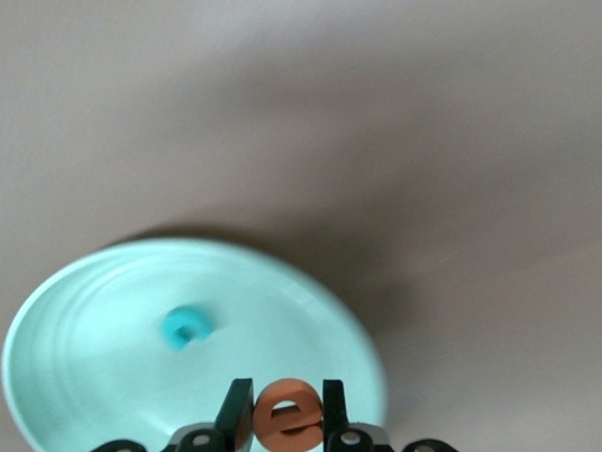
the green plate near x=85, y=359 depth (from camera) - 24.3 centimetres
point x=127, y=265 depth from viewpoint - 21.2 centimetres
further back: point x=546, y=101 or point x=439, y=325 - point x=439, y=325
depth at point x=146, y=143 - 20.2 centimetres
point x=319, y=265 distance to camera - 22.3 centimetres
